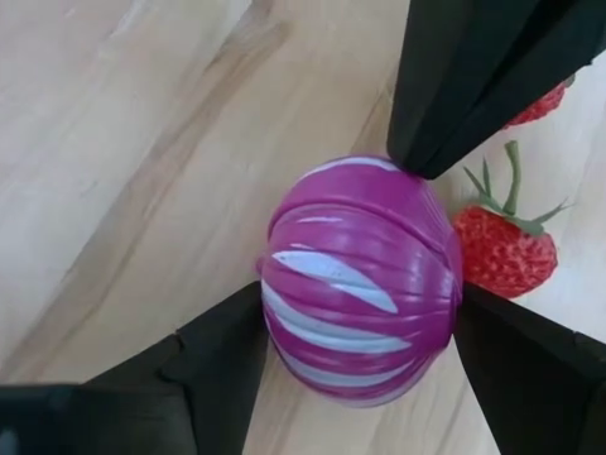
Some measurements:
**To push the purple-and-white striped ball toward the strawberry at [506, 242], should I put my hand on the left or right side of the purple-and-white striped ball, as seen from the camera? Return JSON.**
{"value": "left"}

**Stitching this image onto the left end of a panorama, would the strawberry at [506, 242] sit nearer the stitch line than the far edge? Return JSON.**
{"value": "yes"}

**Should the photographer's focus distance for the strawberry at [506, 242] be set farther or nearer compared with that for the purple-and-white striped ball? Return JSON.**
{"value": "farther"}

